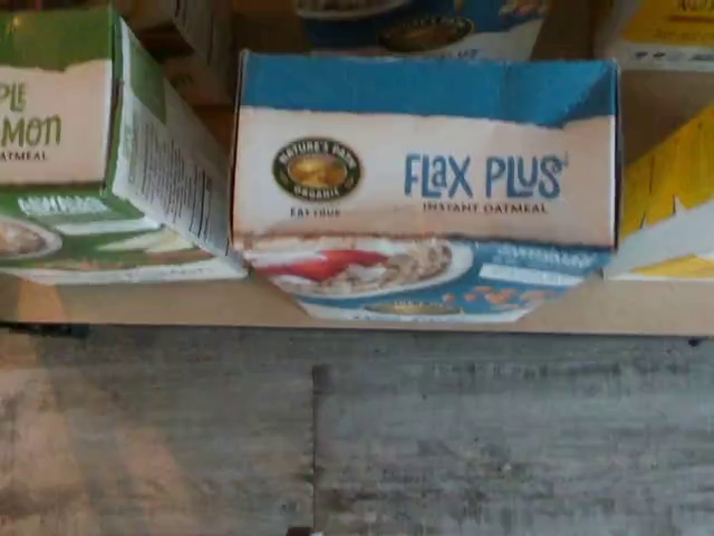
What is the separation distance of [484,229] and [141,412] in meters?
0.365

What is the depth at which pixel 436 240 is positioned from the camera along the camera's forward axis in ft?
0.720

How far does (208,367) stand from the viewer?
49.6 cm

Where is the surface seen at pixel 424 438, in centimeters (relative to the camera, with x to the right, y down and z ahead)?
(4.1, 11.3, 48.0)

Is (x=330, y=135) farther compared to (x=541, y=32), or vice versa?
(x=541, y=32)

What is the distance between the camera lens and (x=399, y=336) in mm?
488

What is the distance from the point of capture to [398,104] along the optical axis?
0.225 meters

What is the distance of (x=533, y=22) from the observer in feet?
1.088

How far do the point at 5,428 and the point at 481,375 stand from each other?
0.354m

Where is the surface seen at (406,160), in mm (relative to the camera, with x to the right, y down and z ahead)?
(13, -40, 222)

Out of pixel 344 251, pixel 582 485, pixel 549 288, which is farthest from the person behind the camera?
pixel 582 485

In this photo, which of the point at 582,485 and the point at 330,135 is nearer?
the point at 330,135

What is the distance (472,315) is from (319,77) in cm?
15.8

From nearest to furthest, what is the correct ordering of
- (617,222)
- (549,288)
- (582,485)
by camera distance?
(617,222), (549,288), (582,485)

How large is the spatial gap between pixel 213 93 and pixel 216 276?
111mm

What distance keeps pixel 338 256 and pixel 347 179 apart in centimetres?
3.2

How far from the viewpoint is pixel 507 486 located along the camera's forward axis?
0.474m

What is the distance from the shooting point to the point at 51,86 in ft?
0.746

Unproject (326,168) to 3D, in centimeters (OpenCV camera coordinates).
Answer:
(-1.3, -3.7, 22.2)

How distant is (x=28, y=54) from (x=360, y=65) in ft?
0.372

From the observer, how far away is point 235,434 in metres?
0.490

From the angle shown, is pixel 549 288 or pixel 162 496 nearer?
pixel 549 288

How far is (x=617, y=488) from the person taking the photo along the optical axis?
469 millimetres
